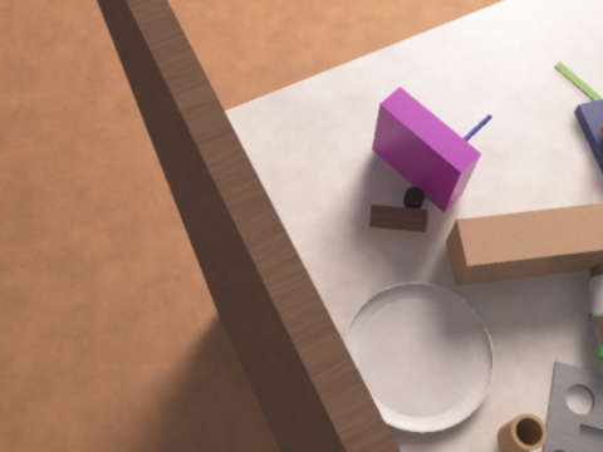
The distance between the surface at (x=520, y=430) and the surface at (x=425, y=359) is 13 centimeters.
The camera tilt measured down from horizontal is 67°.
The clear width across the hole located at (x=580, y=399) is 3 centimeters.
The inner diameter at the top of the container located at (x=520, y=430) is 3 centimeters.
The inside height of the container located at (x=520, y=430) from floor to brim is 6 centimeters.
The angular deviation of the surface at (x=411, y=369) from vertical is 90°.
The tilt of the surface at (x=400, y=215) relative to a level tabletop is 0°.
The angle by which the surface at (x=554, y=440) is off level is 0°.
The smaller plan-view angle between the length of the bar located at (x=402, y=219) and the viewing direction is 84°.
